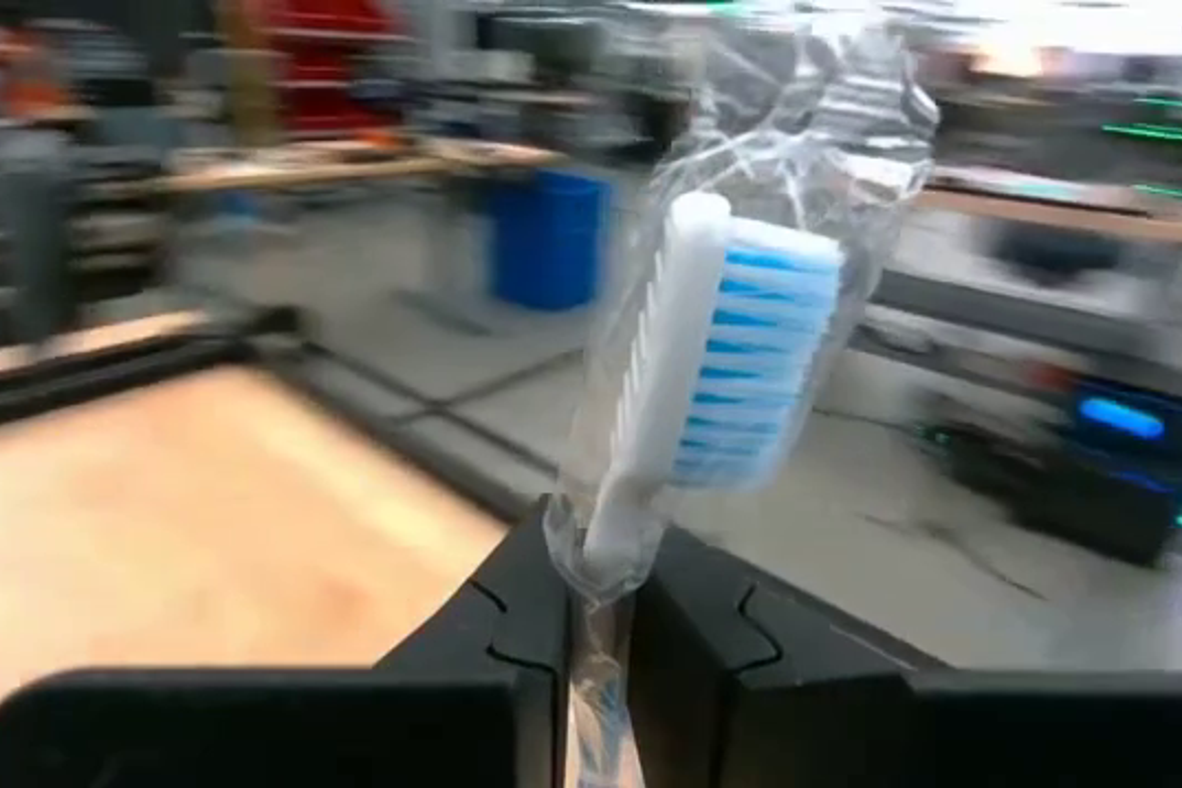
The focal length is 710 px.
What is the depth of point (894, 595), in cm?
168.5
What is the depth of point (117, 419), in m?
0.61
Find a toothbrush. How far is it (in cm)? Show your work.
Position in the image: (745, 285)
Opposite edges: (626, 377), (791, 424)
Apparent span = sqrt((791 - 626)**2 + (424 - 377)**2) = 172 px
Physical span ~ 1.9 cm
Distance = focal length * physical span / apparent span = 710 * 1.9 / 172 = 7.8 cm
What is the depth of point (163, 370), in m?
0.68
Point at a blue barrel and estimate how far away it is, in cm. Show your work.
Position in the image: (549, 208)
Opposite edges: (549, 172), (549, 309)
Apparent span = 309 - 172 = 137 px
Physical span ~ 63.0 cm
Distance = focal length * physical span / apparent span = 710 * 63.0 / 137 = 326.5 cm
